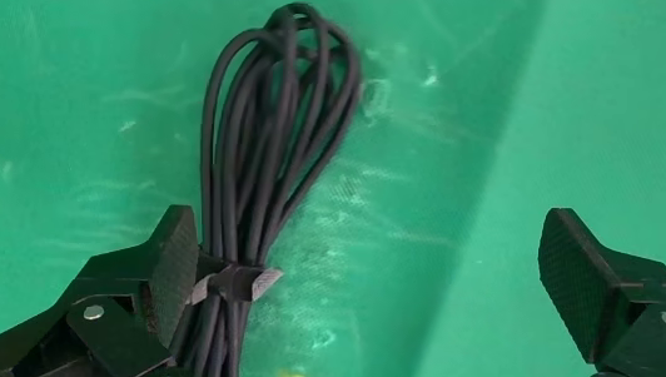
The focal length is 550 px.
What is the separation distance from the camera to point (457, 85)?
0.20 m

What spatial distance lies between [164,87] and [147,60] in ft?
0.04

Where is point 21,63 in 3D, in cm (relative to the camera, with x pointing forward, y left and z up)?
(19.7, 11.2, 4.5)

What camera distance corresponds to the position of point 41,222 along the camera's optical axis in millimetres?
206

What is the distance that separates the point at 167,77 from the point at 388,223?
9.8cm

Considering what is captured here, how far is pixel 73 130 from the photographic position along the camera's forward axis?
0.20 meters

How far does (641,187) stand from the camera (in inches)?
8.16

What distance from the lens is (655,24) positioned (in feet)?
0.65

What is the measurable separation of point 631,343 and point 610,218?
12.8cm

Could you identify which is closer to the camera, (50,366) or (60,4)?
(50,366)

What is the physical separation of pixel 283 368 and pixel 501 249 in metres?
0.10

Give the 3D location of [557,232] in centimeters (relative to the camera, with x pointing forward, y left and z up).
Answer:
(14.5, -6.0, -1.2)

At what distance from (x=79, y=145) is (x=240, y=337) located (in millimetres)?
92

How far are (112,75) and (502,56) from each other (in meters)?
0.14

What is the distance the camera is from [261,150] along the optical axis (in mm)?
190

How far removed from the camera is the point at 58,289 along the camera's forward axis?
209 mm

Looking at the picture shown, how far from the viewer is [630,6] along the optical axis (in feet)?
0.65

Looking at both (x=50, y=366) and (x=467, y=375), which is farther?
(x=467, y=375)

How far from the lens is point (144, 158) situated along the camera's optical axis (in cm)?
20.3

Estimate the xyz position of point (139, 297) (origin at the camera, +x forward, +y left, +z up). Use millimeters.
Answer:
(116, 41, -23)
